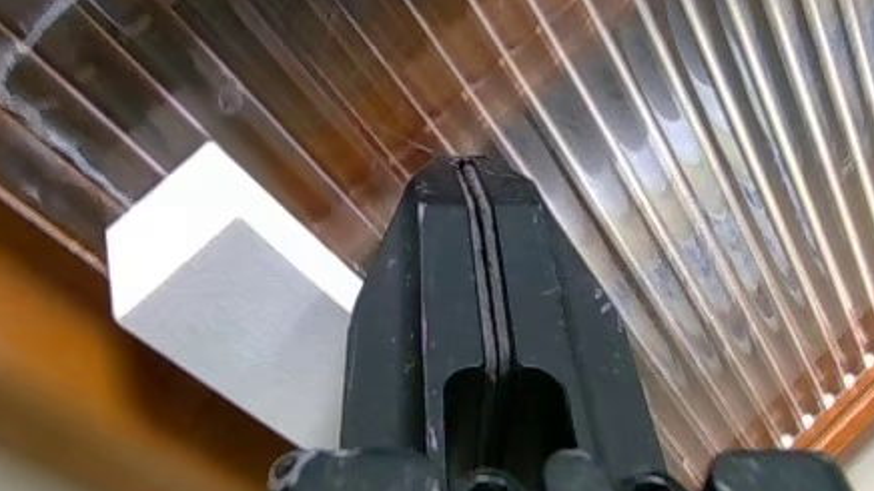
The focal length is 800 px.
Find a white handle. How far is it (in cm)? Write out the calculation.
Location: (221, 285)
Edges: (188, 371), (313, 236)
Apparent size = √((313 − 188)² + (371 − 236)²) = 184 px
Physical size ≈ 2.1 cm
Depth = focal length × physical size / apparent size = 800 × 2.1 / 184 = 9.1 cm
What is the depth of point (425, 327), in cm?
7.4
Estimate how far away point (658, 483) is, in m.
0.064
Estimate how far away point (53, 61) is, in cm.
9.9
